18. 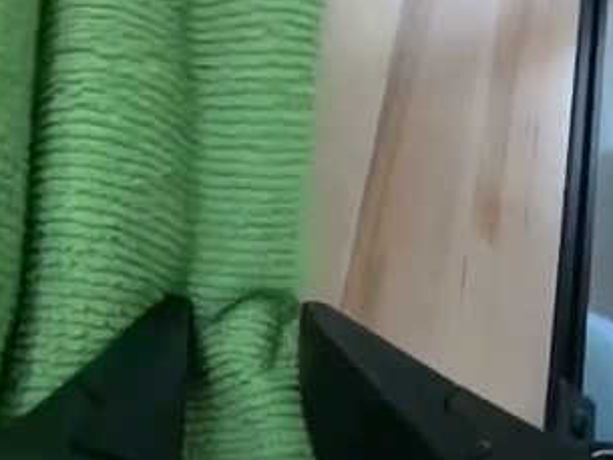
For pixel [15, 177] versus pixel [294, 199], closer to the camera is pixel [15, 177].
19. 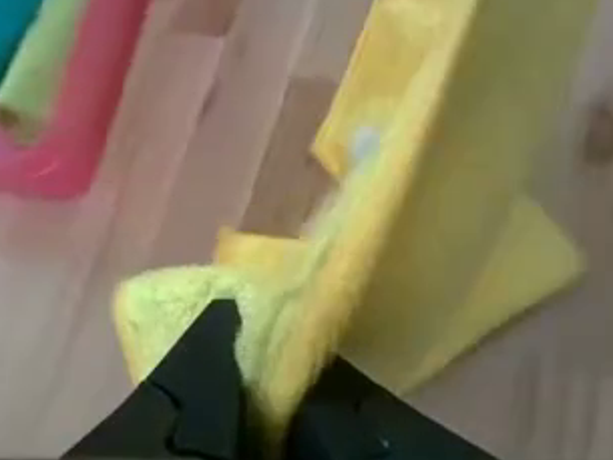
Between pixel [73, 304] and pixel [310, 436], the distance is 282 mm.
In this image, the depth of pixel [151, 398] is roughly 69 mm.
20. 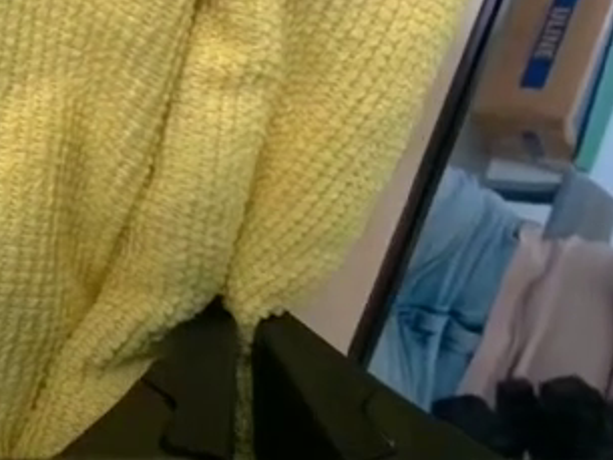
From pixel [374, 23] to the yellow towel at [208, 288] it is 45 mm.
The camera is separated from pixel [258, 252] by 99 mm.
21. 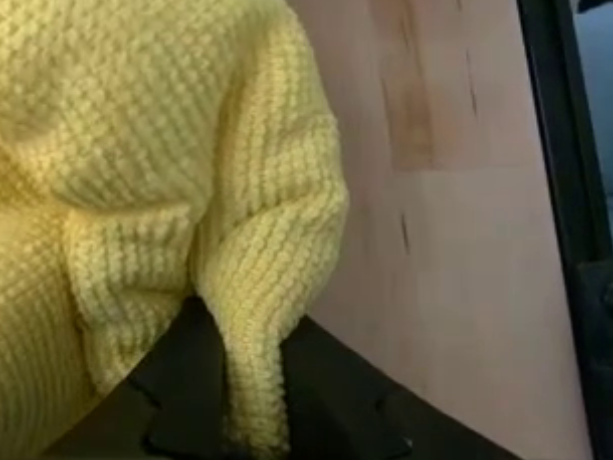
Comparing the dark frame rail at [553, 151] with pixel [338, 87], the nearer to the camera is pixel [338, 87].
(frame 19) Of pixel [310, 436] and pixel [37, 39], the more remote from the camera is pixel [37, 39].
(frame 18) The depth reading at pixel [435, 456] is 64 mm.
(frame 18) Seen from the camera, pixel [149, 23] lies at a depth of 98 mm.
